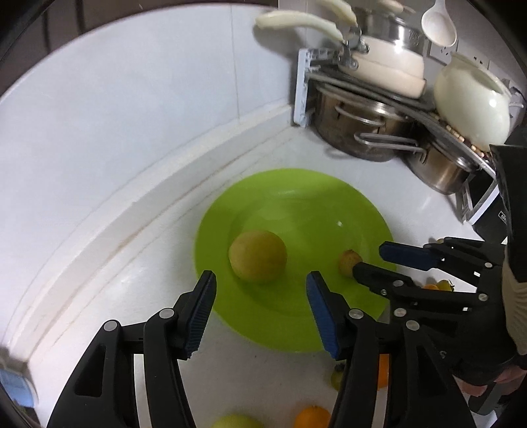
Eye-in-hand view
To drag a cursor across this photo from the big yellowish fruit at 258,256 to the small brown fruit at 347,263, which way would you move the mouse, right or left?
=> Right.
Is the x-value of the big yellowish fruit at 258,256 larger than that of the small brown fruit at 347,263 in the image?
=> No.
